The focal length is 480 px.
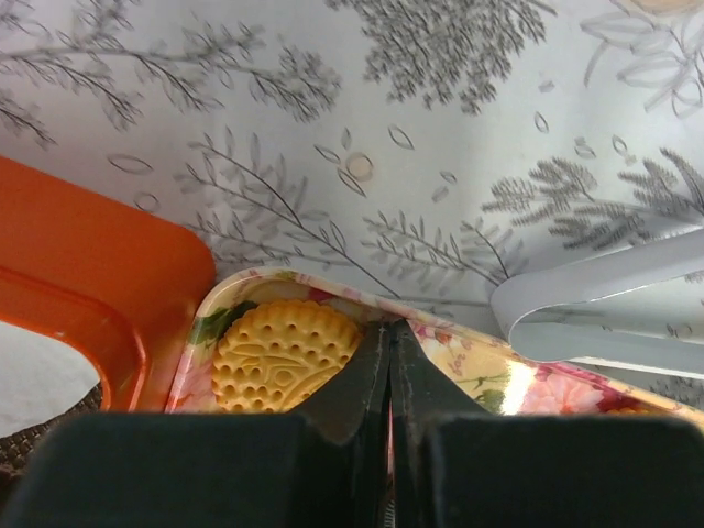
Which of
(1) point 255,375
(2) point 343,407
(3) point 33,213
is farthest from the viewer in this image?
(1) point 255,375

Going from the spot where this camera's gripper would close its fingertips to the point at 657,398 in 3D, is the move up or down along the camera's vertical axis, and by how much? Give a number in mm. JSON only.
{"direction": "down", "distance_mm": 27}

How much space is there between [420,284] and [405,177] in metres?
0.03

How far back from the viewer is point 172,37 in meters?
0.13

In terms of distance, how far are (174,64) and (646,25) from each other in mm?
126

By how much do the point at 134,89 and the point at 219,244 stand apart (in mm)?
47

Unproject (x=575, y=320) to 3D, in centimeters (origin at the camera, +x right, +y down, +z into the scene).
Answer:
(7.5, 1.9, 15.3)

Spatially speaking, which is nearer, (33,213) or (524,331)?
(33,213)

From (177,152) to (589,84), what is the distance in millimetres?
116

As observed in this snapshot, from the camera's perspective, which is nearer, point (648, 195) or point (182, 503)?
point (182, 503)

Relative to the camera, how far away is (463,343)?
5.96 inches

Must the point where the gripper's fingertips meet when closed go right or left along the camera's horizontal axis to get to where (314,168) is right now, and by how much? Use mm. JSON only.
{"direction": "left", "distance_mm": 23}

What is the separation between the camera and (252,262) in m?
0.15

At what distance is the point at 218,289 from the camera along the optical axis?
0.14 metres

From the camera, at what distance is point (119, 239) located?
127 millimetres

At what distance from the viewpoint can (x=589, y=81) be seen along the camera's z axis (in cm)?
12.6

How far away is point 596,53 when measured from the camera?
0.405 feet

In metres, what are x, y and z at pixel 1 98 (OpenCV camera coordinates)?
(-0.092, -0.044, 0.133)

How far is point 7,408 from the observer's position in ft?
0.52

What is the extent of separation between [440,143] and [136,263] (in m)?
0.09

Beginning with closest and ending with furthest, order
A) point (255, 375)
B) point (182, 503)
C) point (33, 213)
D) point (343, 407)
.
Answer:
point (182, 503) → point (343, 407) → point (33, 213) → point (255, 375)

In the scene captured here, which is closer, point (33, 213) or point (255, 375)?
point (33, 213)

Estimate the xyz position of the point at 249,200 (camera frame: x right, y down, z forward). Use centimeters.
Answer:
(-2.9, -1.8, 14.1)

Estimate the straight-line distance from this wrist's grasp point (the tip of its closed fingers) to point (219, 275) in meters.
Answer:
0.06

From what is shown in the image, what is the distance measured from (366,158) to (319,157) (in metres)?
0.01

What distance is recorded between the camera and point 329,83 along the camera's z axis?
0.13 metres

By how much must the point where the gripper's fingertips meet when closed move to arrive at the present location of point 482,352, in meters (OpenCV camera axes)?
(0.031, 0.009, 0.004)
